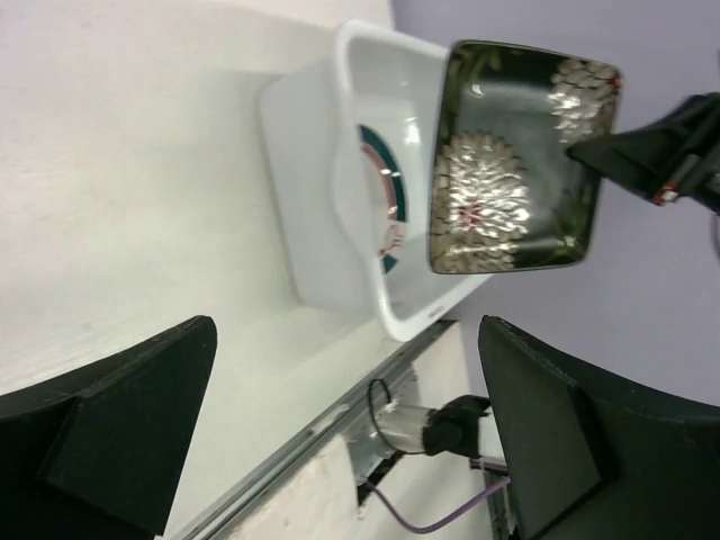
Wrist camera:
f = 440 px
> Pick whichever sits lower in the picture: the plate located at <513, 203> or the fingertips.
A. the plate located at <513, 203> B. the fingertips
B. the fingertips
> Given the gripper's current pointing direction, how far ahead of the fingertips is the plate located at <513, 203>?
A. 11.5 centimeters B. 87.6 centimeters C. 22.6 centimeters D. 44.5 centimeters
C. 22.6 centimeters
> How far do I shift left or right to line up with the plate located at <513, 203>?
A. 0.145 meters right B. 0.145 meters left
A. 0.145 meters right
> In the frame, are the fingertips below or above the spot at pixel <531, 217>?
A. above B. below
B. below
